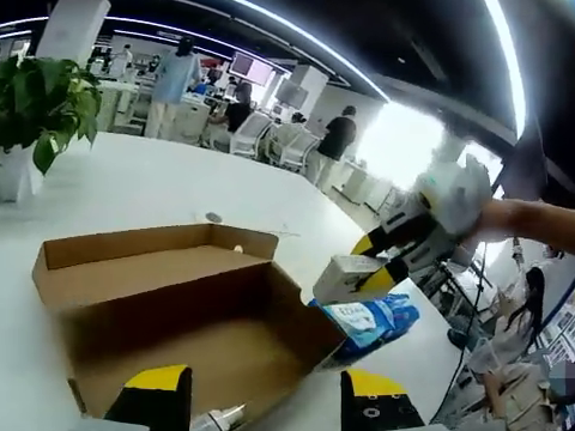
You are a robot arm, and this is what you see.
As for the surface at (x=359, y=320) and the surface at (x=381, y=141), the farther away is the surface at (x=381, y=141).
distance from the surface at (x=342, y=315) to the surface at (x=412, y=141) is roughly 461.3 cm
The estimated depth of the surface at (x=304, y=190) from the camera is 109.0 cm.
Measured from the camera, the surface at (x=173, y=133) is 252.2 cm away.
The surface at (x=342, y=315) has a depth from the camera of 40.2 cm.
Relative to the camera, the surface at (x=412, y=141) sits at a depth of 413.1 cm.
